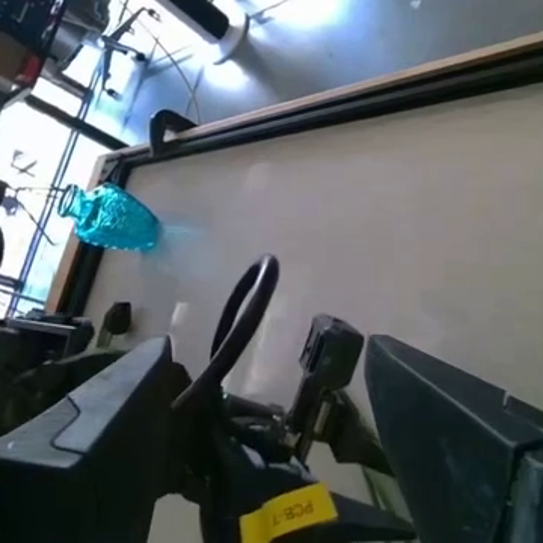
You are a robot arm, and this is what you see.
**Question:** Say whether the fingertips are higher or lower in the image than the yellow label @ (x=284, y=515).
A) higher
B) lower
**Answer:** A)

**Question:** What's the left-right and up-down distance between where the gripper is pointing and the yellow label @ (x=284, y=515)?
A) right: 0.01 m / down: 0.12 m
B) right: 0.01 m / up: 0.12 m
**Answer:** A)

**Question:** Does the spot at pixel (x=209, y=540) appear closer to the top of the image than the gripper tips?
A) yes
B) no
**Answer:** B)

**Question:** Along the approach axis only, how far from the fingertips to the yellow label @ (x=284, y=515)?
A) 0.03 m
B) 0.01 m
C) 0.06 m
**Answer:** C)

